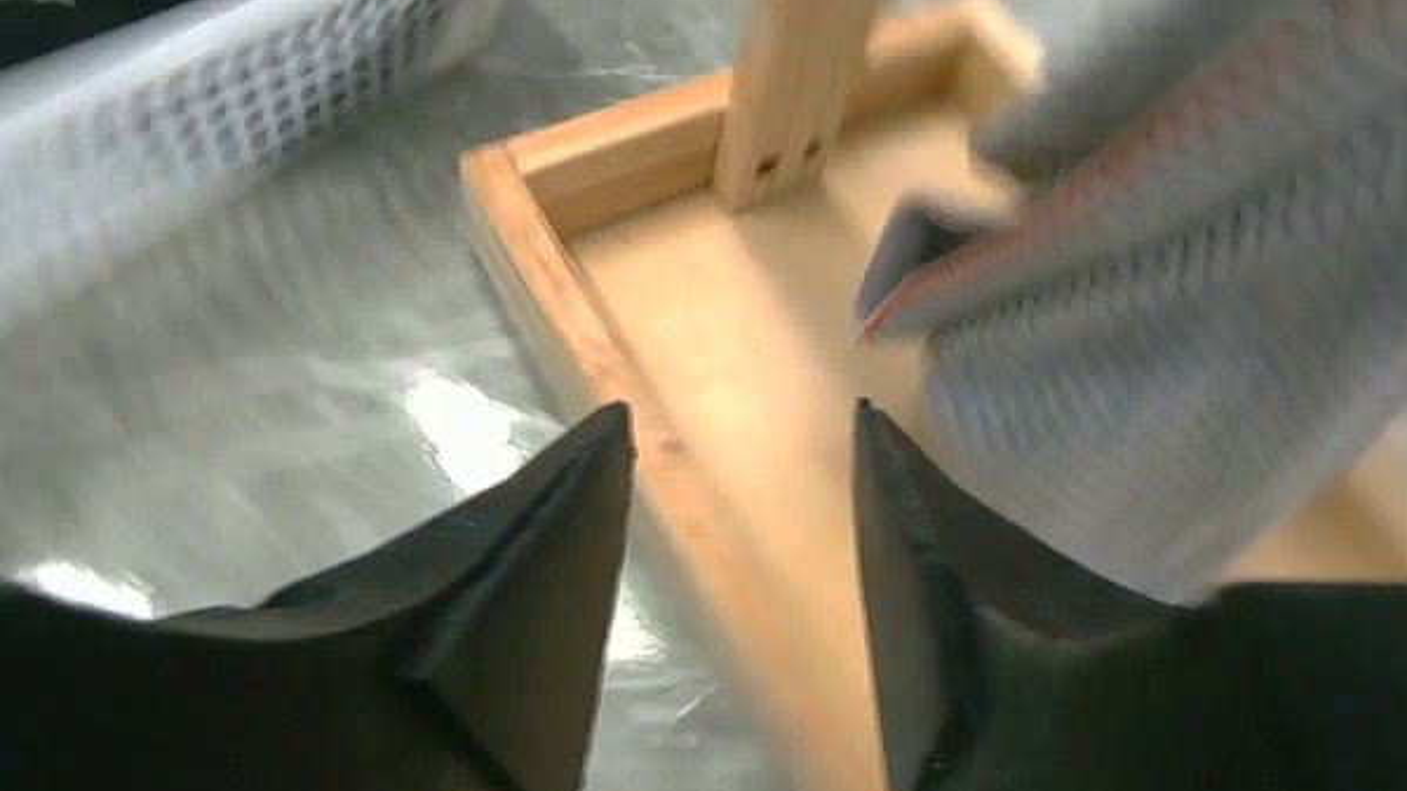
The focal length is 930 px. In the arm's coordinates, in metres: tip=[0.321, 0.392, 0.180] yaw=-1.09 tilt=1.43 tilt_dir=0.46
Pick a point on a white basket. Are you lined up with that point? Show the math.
White basket: pixel (137, 125)
Spot straight below the gripper: (672, 651)
Error right in the picture ~ -0.171 m
Error up in the picture ~ 0.124 m
Picture right, in the arm's axes = (cos(yaw), sin(yaw)) = (cos(-1.09), sin(-1.09)) = (0.462, -0.887)
Picture up, in the arm's axes = (-sin(yaw), cos(yaw)) = (0.887, 0.462)
Move = error right * picture right + error up * picture up = -0.171 * (0.462, -0.887) + 0.124 * (0.887, 0.462) = (0.031, 0.209) m
New position = tip + move = (0.321, 0.392) + (0.031, 0.209) = (0.352, 0.601) m
Length of the move = sqrt(0.031**2 + 0.209**2) = 0.211 m
Lined up (within 0.02 m)? 0.211 >= 0.02, so no
